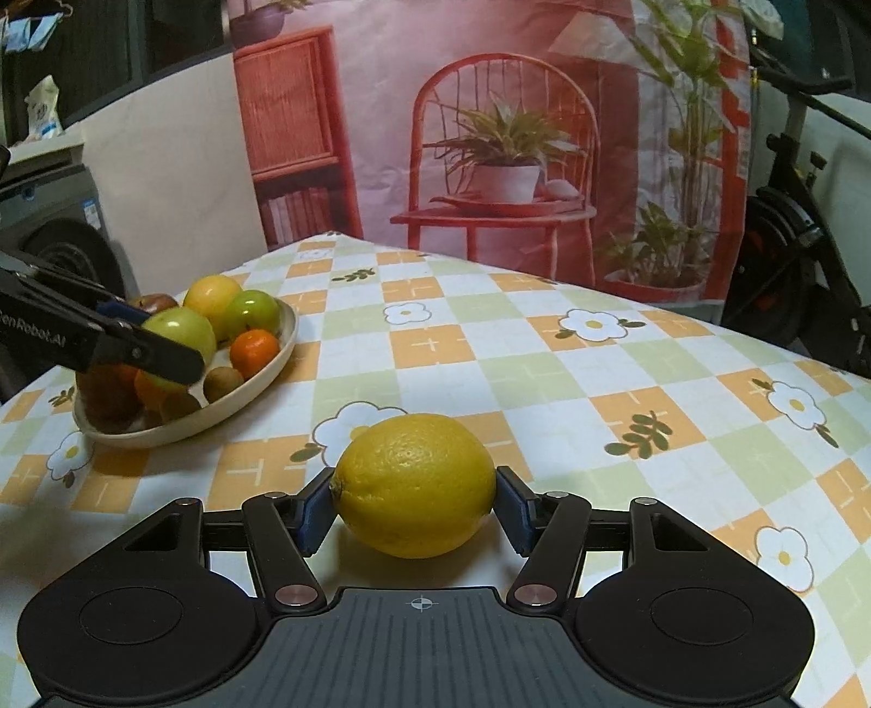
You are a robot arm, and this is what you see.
How wide does the hand have to open to take the lemon?
~0.051 m

Range to the lemon?
~0.114 m

